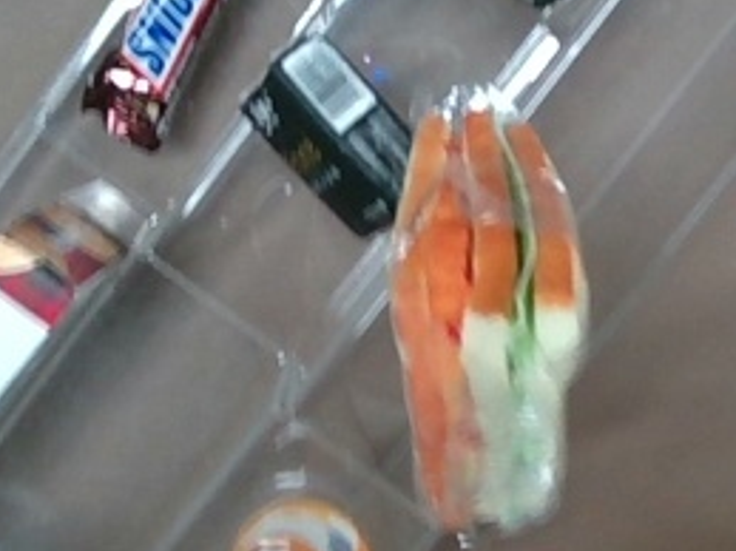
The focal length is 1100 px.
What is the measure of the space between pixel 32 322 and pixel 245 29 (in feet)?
0.565

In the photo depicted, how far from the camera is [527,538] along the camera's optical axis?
0.565 meters

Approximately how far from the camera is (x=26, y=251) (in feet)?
1.462

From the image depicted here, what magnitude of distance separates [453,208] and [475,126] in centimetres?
6.4

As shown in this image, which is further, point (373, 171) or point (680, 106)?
point (680, 106)

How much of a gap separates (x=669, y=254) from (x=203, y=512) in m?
0.270

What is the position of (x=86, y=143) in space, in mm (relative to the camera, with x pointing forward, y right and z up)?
(540, -133, 63)

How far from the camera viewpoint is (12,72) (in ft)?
1.766

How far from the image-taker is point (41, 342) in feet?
1.469

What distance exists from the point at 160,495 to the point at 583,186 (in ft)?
0.867

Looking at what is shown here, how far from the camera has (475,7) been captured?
518mm

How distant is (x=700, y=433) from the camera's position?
1.805 feet

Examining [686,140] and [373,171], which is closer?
[373,171]

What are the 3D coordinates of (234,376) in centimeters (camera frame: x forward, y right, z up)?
(55.5, -6.5, -5.0)

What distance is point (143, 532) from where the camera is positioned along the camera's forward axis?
57.1cm

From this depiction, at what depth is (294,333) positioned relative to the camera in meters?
0.550

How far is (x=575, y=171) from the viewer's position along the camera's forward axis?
530 millimetres

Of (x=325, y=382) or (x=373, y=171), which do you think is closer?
(x=373, y=171)

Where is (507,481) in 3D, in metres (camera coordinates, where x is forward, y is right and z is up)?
(0.364, 0.047, -0.069)

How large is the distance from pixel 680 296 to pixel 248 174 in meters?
0.222

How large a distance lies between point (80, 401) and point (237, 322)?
0.290ft
